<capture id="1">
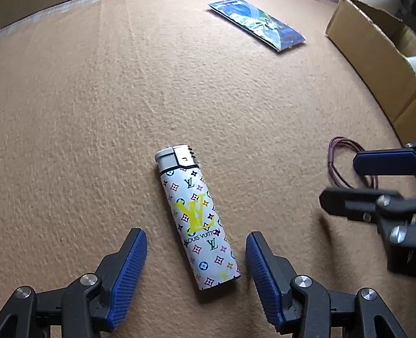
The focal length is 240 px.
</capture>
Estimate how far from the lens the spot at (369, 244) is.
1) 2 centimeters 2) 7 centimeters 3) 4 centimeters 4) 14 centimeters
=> 4
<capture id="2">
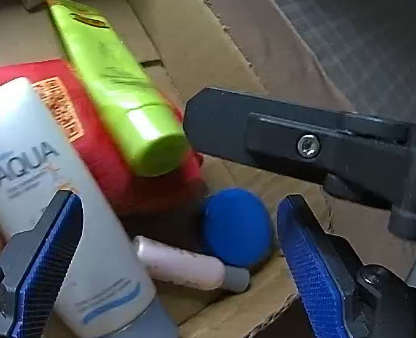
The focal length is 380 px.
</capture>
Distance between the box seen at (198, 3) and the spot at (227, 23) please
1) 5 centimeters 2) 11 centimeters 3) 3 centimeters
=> 2
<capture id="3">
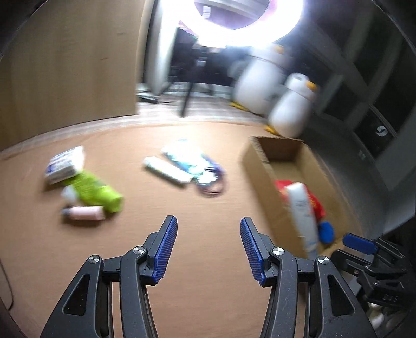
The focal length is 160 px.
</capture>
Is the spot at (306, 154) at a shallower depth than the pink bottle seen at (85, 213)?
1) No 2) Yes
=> 1
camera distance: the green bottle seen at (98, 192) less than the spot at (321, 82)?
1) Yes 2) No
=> 1
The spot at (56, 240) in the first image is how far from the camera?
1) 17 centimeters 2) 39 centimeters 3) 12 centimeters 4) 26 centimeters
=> 3
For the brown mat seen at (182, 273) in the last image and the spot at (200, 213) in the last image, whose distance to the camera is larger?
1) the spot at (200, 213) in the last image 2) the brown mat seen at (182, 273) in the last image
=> 1
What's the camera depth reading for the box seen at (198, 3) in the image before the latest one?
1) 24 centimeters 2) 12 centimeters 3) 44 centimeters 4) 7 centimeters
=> 1
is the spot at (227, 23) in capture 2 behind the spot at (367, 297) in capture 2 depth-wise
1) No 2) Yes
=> 2
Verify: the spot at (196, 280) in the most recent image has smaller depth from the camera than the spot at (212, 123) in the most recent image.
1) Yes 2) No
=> 1
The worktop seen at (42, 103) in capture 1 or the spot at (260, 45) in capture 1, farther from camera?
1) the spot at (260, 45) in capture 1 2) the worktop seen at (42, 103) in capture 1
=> 1
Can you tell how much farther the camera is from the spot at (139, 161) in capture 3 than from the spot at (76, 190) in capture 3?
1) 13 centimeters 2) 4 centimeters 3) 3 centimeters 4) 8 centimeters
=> 4
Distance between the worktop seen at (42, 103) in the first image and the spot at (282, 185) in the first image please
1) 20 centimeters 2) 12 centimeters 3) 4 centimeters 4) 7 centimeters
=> 1
